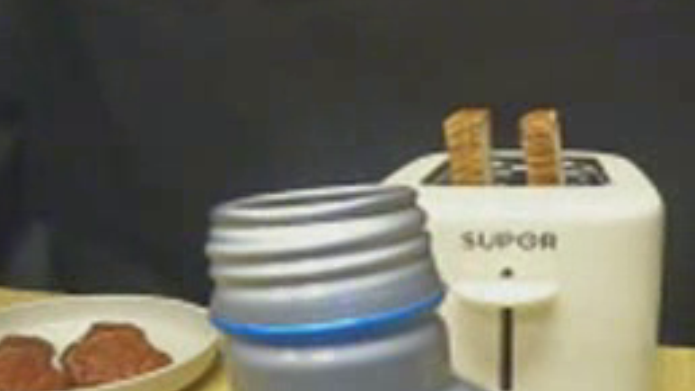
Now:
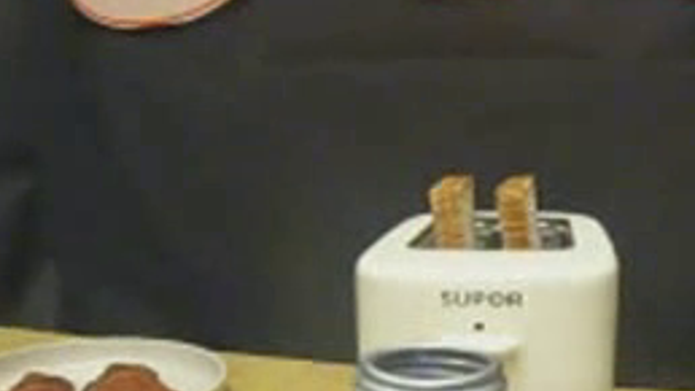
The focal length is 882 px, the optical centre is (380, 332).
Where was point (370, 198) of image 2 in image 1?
[378, 140]
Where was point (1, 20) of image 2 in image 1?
out of view
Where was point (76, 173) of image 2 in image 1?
[65, 128]
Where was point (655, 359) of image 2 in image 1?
out of view
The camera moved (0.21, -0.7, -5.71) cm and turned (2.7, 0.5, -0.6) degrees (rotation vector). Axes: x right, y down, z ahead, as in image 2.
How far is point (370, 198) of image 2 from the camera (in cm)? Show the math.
Same point in image 1: (378, 140)
Lens distortion: too large to triangulate
Depth by eye ~ 84.2 cm
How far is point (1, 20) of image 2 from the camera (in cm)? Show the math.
Same point in image 1: out of view, so can't triangulate
Depth by eye ~ 90.3 cm
